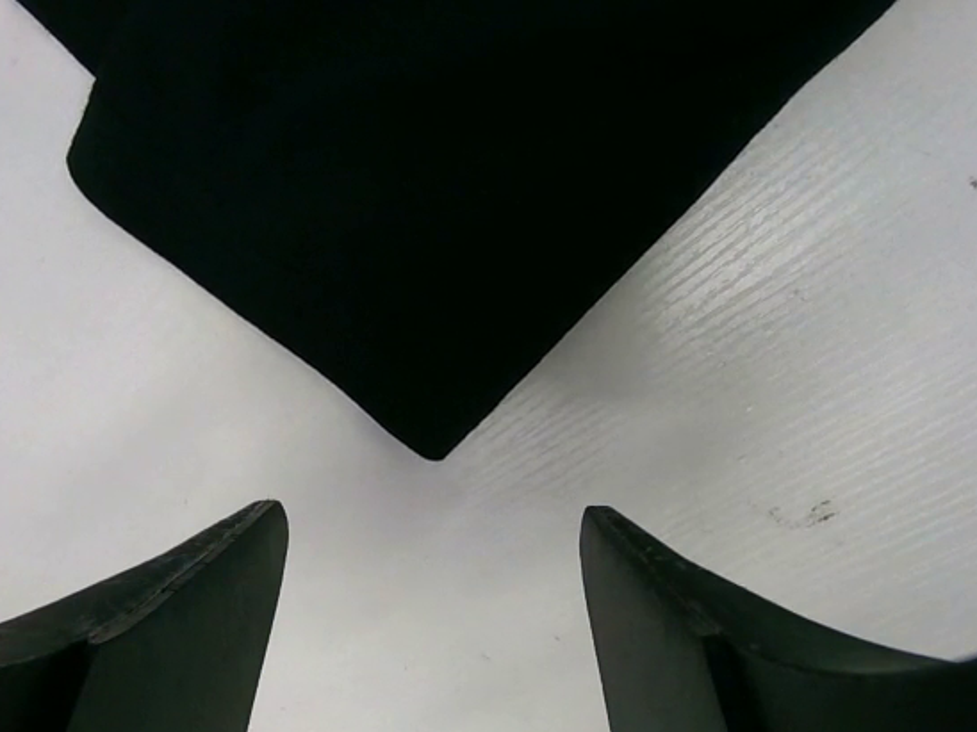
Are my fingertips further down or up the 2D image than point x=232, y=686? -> Up
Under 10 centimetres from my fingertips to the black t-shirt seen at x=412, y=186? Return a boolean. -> True
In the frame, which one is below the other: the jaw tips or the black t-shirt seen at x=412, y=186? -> The jaw tips
